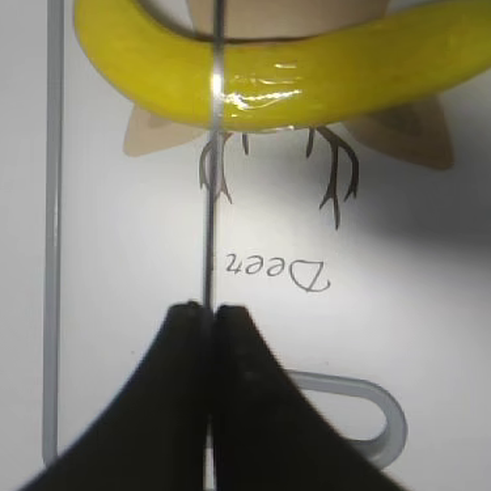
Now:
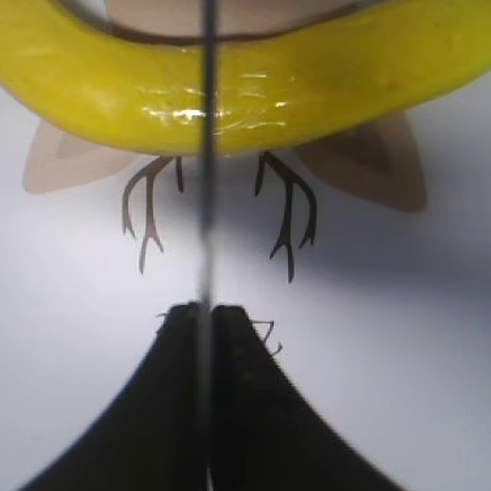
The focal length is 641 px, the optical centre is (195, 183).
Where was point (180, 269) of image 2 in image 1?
[245, 216]
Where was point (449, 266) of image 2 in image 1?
[474, 216]
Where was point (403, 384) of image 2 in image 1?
[435, 318]
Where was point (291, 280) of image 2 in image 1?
[337, 228]
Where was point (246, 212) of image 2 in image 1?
[299, 171]
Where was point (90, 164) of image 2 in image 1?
[175, 133]
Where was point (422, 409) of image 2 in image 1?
[452, 340]
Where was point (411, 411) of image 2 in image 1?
[442, 342]
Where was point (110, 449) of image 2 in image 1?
on the gripper
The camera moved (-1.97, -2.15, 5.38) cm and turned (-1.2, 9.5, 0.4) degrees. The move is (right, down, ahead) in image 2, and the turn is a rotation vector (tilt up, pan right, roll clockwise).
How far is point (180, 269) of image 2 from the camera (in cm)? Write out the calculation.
Same point in image 1: (245, 216)
Lens distortion: small
Corrected for the turn = (245, 216) rotated by (1.2, -9.5, -0.4) degrees = (139, 203)
Disparity in y = 203 - 269 = -66 px
Pixels from centre = 203 - 183 = 20 px
Depth = (focal length * move down - pixels from centre * move ahead) / disparity = (641 * (-2.15) - 20 * 5.38) / (-66) = (-1378.15 - 107.6) / (-66) = -1485.75 / (-66) = 22.5 cm
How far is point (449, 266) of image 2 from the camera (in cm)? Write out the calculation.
Same point in image 1: (474, 216)
Lens distortion: small
Corrected for the turn = (474, 216) rotated by (1.2, -9.5, -0.4) degrees = (355, 200)
Disparity in x = 355 - 449 = -94 px
Pixels from centre = 355 - 195 = 160 px
Depth = (focal length * move right - pixels from centre * move ahead) / disparity = (641 * (-1.97) - 160 * 5.38) / (-94) = (-1262.77 - 860.8) / (-94) = -2123.57 / (-94) = 22.6 cm
